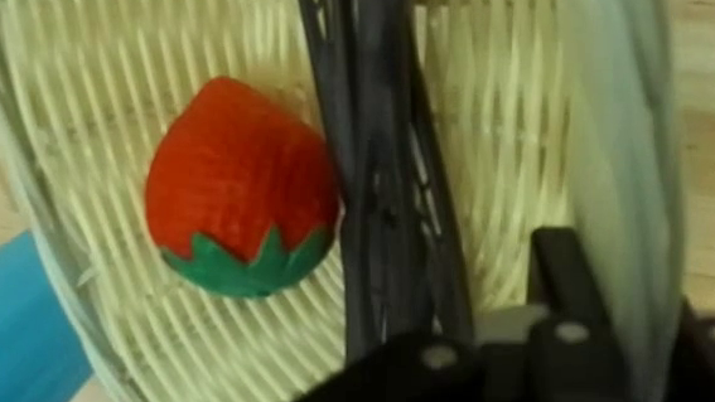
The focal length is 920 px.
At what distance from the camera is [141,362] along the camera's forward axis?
0.233 metres

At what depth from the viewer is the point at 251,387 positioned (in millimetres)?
239

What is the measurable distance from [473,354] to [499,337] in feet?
0.058

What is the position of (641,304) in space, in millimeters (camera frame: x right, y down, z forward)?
(42, 15, 135)

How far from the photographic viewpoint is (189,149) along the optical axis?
19.7cm

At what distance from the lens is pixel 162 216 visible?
196mm

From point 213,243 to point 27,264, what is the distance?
17.4 centimetres

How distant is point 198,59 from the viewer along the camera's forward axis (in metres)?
0.228

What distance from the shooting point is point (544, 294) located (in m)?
0.146

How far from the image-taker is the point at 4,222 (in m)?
0.404

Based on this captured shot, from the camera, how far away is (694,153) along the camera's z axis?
262mm

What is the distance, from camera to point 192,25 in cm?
22.5

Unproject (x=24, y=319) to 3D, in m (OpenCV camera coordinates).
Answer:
(-0.111, 0.040, 0.323)

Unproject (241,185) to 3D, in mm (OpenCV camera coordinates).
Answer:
(-24, -3, 193)
